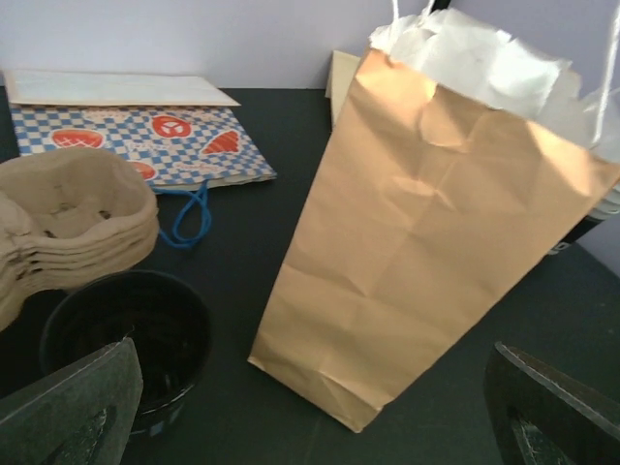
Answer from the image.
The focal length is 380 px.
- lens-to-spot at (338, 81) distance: 73.0 cm
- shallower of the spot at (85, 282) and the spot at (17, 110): the spot at (85, 282)
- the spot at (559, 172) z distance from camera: 14.7 cm
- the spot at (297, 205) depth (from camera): 49.9 cm
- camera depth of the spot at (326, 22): 71.8 cm
